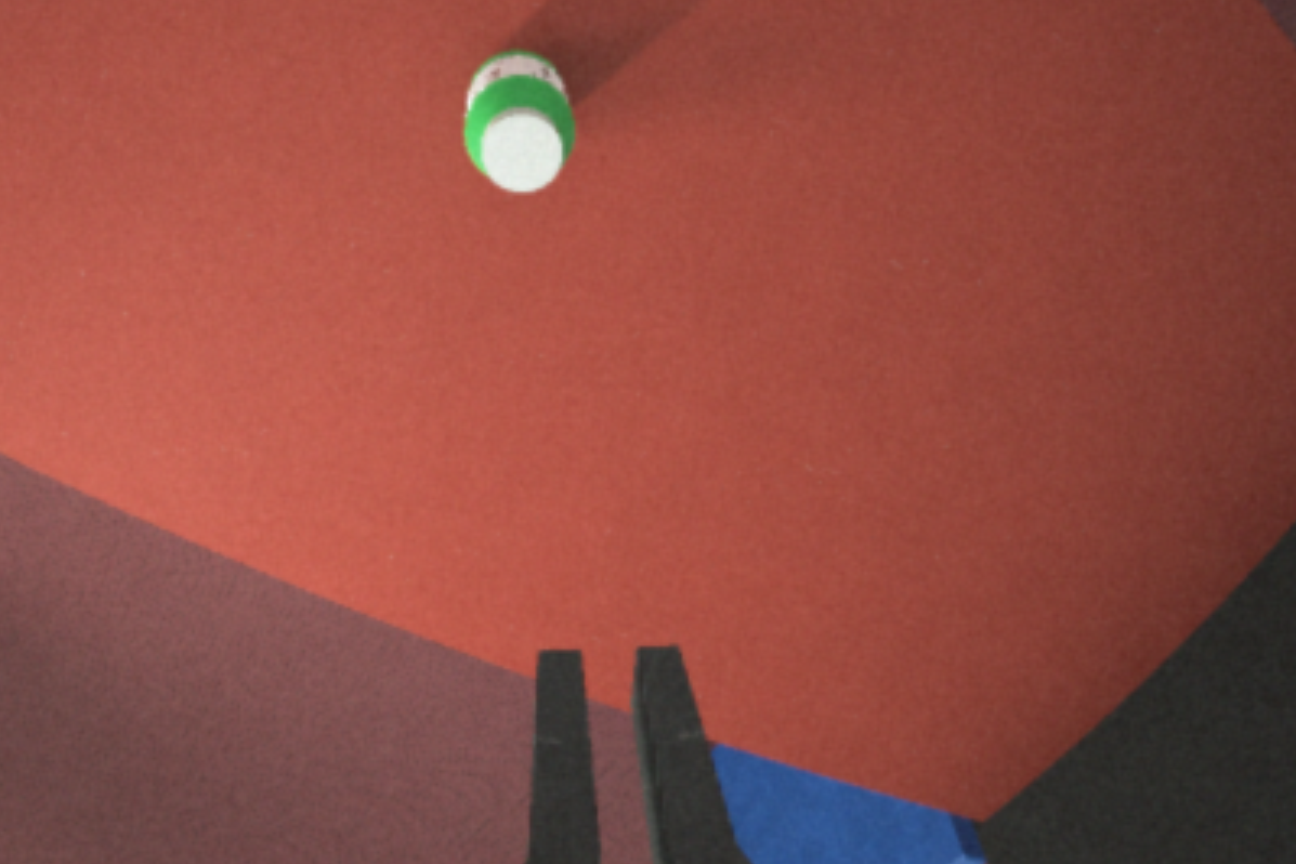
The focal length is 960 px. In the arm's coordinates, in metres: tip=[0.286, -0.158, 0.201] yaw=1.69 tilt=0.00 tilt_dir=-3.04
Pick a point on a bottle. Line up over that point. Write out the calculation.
Bottle: pixel (518, 121)
Spot straight below the gripper: (533, 132)
Error right in the picture ≈ -0.006 m
Error up in the picture ≈ 0.005 m
Picture right, in the arm's axes = (cos(yaw), sin(yaw)) = (cos(1.69), sin(1.69)) = (-0.119, 0.993)
Picture up, in the arm's axes = (-sin(yaw), cos(yaw)) = (-0.993, -0.119)
Move = error right × picture right + error up × picture up = -0.006 × (-0.119, 0.993) + 0.005 × (-0.993, -0.119) = (-0.004, -0.007) m
New position = tip + move = (0.286, -0.158) + (-0.004, -0.007) = (0.282, -0.165) m
Length of the move = √((-0.004)² + (-0.007)²) = 0.008 m
Lined up before the move (within 0.02 m)? 0.008 < 0.02, so yes
